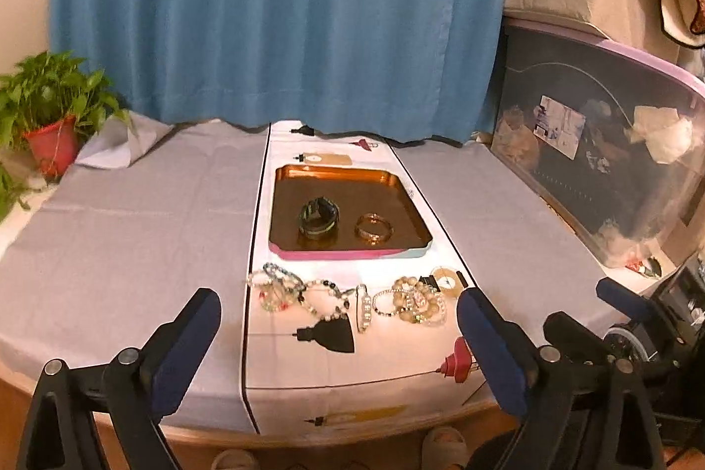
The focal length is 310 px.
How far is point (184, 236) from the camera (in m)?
0.428
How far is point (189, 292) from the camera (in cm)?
34.7
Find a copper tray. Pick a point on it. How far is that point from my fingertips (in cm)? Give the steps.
Where the fingertips would meet: at (337, 282), depth ≈ 13.1 cm
Copper tray: at (358, 192), depth ≈ 59.5 cm
Forward = object depth - fingertip depth = 59.5 - 13.1 = 46.4 cm
Right of the fingertips ≈ 4.0 cm
Down from the fingertips ≈ -5.5 cm
Distance = √(forward² + right² + down²) = √(46.4² + 4.0² + (-5.5)²) = 46.9 cm
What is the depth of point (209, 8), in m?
0.598
